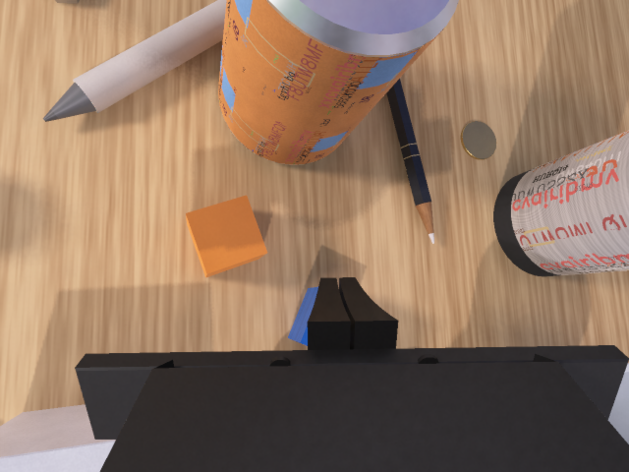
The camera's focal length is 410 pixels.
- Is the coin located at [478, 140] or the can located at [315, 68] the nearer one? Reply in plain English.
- The can, by the look of it.
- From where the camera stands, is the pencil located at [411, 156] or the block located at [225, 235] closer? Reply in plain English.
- Pretty sure it's the block.
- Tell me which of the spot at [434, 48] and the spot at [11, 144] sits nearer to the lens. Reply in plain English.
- The spot at [11, 144].
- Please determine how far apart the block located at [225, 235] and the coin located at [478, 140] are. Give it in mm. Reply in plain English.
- They're about 170 mm apart.
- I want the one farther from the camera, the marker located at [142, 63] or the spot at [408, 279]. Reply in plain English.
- the spot at [408, 279]
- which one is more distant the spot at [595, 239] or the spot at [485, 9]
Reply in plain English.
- The more distant is the spot at [485, 9].
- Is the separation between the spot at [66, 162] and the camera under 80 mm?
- no
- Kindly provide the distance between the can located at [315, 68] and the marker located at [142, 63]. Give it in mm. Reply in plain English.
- Estimated: 106 mm.
